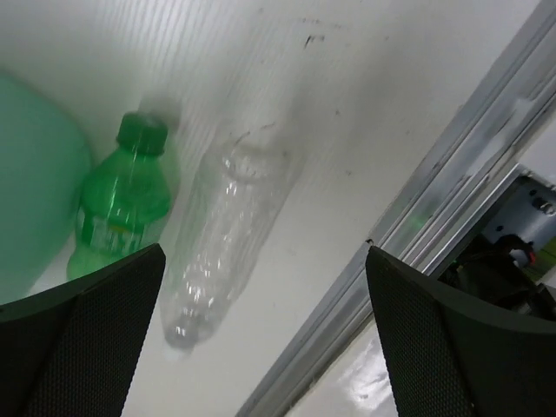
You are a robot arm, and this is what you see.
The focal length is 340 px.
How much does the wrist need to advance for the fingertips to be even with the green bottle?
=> 2.8 inches or so.
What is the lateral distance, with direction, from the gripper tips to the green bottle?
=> Maybe 3.8 inches to the left.
